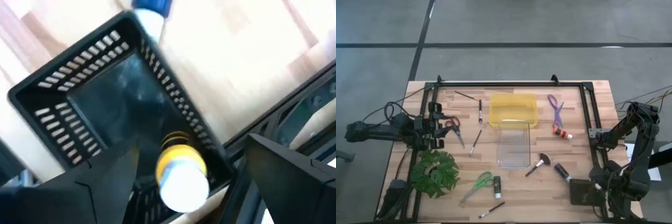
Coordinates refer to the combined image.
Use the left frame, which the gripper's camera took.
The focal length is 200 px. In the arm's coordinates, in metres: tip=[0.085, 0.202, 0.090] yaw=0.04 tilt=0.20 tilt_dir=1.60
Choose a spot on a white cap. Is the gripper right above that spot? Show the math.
White cap: at (179, 173)
Spot straight below the gripper: (190, 119)
Gap right in the image ≈ -0.010 m
Gap up in the image ≈ -0.018 m
Image right, in the arm's axes = (cos(yaw), sin(yaw)) = (cos(0.04), sin(0.04)) = (0.999, 0.040)
Image up, in the arm's axes = (-sin(yaw), cos(yaw)) = (-0.040, 0.999)
Move = gap right × image right + gap up × image up = -0.010 × (0.999, 0.040) + (-0.018) × (-0.040, 0.999) = (-0.009, -0.018) m
New position = tip + move = (0.085, 0.202) + (-0.009, -0.018) = (0.076, 0.184) m
Length of the move = √((-0.009)² + (-0.018)²) = 0.02012 m
Lined up (within 0.02 m)? 0.02012 ≥ 0.02, so no
